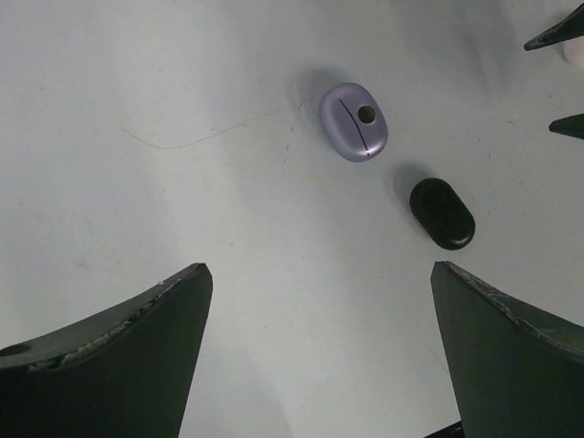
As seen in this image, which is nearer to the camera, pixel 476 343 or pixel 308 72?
pixel 476 343

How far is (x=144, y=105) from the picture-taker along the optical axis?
32.4cm

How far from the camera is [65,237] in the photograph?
0.318 meters

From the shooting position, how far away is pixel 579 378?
0.059 metres

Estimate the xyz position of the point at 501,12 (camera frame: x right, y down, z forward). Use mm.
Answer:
(190, -188, 356)

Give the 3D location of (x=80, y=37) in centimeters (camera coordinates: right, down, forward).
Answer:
(-15.8, -13.6, 31.9)

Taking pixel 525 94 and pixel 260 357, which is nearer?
pixel 260 357

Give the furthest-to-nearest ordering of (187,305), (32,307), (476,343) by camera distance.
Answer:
(32,307) → (187,305) → (476,343)

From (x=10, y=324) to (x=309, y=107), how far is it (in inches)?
10.93

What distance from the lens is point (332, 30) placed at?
1.113 feet

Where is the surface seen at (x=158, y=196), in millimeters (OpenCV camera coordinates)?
(-102, -18, 325)

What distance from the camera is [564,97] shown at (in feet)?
1.194

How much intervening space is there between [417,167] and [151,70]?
0.751ft

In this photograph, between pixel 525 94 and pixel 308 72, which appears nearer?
pixel 308 72

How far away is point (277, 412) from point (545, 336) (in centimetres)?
30.0

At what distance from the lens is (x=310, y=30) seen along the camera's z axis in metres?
0.337

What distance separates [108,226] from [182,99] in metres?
0.112

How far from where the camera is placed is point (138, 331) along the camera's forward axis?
95mm

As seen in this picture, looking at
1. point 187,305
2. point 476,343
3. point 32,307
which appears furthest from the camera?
point 32,307

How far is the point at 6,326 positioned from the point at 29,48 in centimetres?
20.5

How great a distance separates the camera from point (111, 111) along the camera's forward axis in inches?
12.64

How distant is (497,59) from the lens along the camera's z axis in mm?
356

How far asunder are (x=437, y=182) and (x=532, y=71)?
0.491ft
